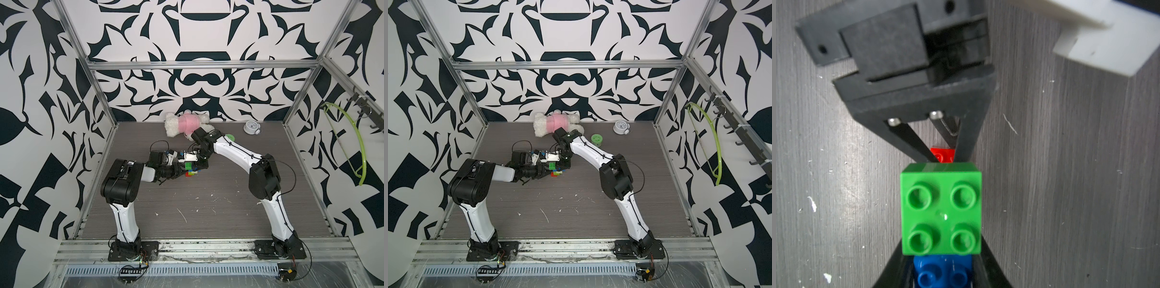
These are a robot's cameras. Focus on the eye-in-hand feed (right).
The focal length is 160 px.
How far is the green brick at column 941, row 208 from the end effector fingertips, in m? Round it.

0.04 m

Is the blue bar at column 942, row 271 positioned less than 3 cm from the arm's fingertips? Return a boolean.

True

